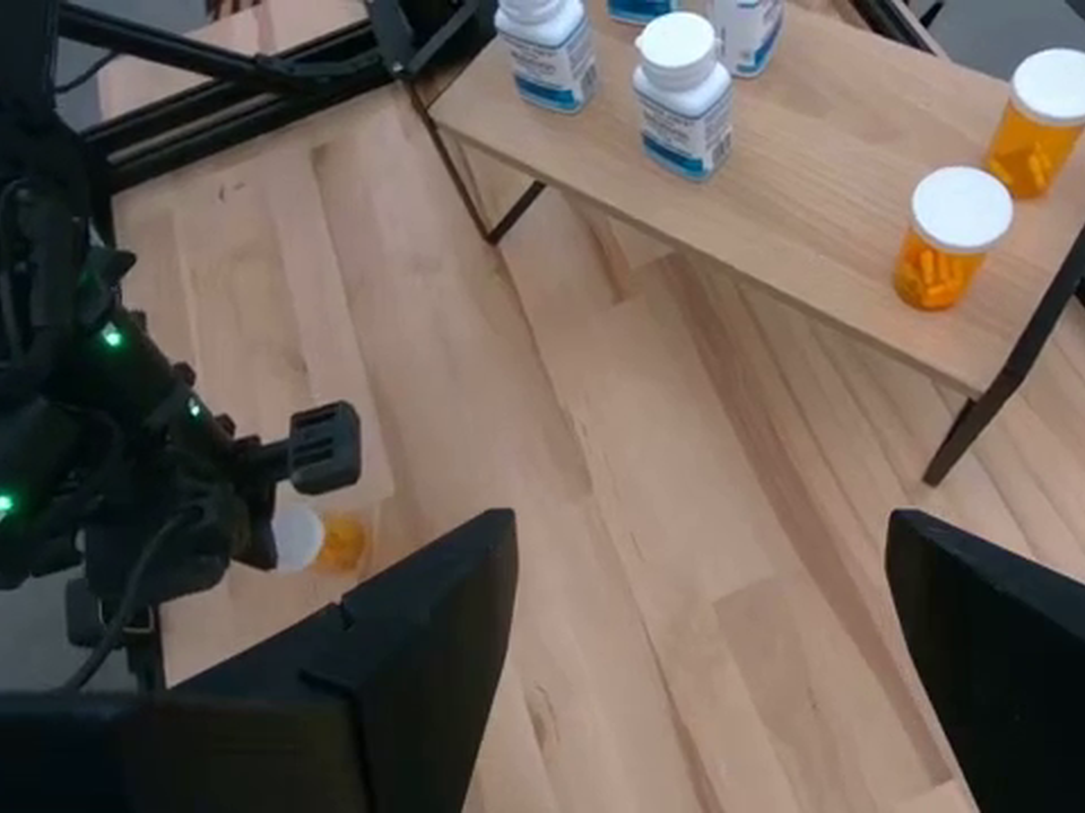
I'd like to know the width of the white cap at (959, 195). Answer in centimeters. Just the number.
4.4
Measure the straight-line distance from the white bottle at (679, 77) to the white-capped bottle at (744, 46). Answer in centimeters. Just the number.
9.6
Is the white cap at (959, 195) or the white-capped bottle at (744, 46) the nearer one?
white cap
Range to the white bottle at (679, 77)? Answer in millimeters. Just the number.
377
